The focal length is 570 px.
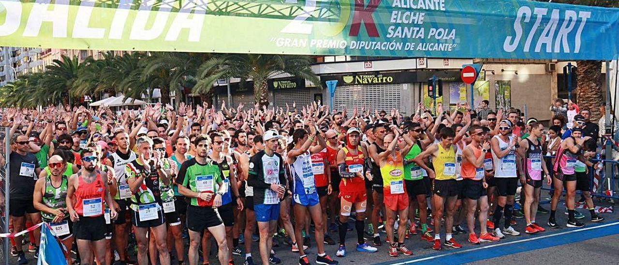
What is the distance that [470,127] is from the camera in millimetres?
8469

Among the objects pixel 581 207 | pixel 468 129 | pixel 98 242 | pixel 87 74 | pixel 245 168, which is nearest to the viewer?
pixel 98 242

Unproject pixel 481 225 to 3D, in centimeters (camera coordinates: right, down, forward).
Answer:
(252, 136, 839)

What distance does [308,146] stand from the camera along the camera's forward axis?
23.1 feet

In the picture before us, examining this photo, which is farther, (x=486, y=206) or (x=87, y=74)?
(x=87, y=74)

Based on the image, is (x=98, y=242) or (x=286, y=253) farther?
(x=286, y=253)

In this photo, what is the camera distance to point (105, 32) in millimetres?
6141

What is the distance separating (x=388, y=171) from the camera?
7680 millimetres

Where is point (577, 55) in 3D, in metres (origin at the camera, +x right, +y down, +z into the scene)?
(4.42, -1.27, 9.48)

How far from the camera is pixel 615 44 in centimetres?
982

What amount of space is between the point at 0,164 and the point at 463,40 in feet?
21.4

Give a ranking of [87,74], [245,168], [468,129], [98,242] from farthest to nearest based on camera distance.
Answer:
[87,74]
[468,129]
[245,168]
[98,242]

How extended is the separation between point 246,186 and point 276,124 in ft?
12.3

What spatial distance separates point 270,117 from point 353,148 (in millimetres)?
5647

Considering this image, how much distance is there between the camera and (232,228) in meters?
7.69

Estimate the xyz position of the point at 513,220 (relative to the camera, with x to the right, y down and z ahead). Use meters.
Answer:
(3.43, 1.48, 9.64)

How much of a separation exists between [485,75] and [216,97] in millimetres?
19856

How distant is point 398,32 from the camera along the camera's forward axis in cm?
798

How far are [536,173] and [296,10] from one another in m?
4.60

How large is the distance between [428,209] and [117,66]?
29.0 m

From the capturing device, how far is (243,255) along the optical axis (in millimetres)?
8117

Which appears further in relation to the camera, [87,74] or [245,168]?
[87,74]

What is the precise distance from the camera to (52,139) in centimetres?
951
